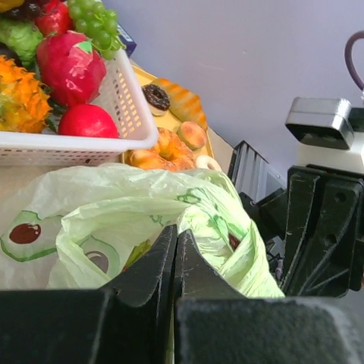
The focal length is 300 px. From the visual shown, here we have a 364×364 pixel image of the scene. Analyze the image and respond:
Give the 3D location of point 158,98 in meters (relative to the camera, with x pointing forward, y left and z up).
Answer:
(0.603, 0.047, 0.168)

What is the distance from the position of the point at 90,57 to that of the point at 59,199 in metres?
0.25

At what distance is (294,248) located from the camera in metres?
0.23

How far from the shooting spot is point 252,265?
0.18m

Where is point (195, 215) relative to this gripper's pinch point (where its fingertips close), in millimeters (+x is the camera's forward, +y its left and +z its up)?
(19, -10, 7)

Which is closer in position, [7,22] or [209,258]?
[209,258]

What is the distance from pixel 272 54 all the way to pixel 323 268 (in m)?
0.54

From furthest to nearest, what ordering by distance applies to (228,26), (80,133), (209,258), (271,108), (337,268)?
(271,108), (228,26), (80,133), (337,268), (209,258)

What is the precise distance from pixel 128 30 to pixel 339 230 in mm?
656

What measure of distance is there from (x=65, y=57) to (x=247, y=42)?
40.1 centimetres

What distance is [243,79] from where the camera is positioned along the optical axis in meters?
0.68

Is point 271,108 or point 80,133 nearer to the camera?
point 80,133

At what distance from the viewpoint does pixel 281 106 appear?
693 mm

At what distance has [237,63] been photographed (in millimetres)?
661

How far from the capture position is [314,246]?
0.22 metres

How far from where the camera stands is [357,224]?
218 mm

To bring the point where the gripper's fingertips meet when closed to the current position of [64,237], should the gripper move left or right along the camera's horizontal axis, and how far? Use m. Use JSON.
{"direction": "left", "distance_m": 0.076}

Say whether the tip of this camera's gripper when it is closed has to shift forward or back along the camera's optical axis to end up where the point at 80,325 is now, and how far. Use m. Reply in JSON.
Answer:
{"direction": "back", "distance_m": 0.111}

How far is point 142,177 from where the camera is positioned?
0.645ft

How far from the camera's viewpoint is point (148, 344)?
0.07 metres

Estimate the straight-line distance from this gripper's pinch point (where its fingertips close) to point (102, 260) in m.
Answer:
0.08

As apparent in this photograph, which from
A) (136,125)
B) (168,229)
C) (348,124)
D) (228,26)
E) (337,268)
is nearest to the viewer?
(168,229)

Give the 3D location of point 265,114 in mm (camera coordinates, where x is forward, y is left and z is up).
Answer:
(717, -204, 166)

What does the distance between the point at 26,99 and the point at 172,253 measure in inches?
10.89

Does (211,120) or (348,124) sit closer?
(348,124)

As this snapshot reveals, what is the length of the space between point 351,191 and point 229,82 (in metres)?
0.55

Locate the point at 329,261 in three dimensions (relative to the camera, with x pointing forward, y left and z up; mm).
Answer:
(234, -120, -65)
